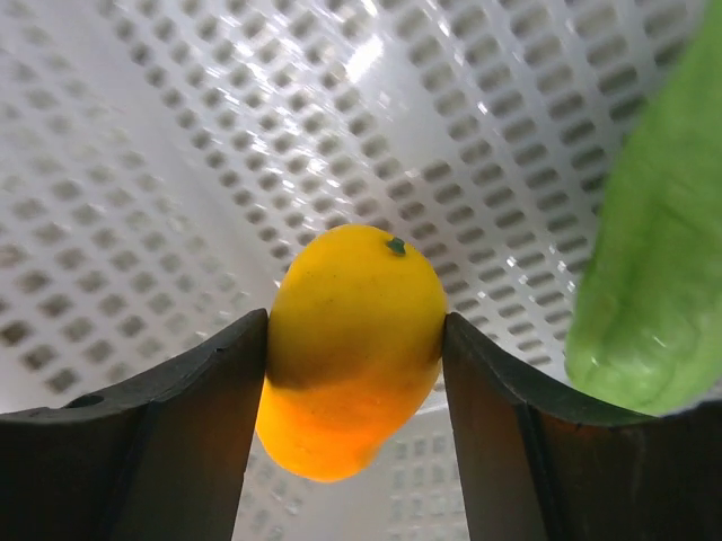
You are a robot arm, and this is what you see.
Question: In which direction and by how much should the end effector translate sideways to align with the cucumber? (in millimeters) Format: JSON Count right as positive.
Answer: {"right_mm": 85}

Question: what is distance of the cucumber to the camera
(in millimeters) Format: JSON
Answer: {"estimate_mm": 126}

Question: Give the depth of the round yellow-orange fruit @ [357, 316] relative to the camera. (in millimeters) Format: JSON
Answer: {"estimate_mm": 132}

